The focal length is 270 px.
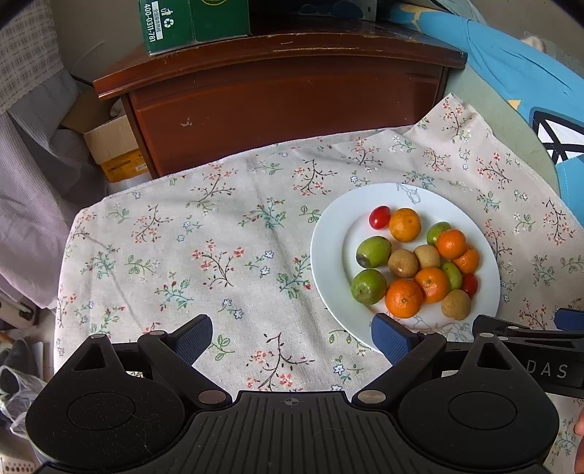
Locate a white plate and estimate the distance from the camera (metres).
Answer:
(330, 255), 0.251 metres

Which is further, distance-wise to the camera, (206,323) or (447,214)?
(447,214)

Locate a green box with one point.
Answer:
(193,22)

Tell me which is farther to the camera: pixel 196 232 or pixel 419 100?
pixel 419 100

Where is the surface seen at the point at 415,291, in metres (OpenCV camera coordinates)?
(0.100, 0.032, 0.204)

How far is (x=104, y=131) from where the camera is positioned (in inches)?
14.11

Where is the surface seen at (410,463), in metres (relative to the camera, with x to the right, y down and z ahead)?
(0.023, 0.041, 0.037)

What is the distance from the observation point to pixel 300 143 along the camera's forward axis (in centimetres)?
35.6

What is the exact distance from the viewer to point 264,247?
267 mm

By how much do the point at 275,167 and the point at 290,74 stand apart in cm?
11.9

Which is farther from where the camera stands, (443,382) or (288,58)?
(288,58)

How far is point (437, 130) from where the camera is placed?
1.125ft

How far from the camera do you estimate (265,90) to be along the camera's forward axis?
28.6 centimetres

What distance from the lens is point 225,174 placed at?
0.325 m

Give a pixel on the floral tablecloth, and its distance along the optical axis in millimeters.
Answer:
(204, 255), 267 millimeters

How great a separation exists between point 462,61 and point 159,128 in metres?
0.436

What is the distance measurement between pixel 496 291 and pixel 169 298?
325 mm

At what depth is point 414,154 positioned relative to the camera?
0.349m

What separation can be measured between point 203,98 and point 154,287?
220 millimetres

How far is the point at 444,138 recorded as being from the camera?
347 mm

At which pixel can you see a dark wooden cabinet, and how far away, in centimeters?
(285, 95), 29.8 centimeters
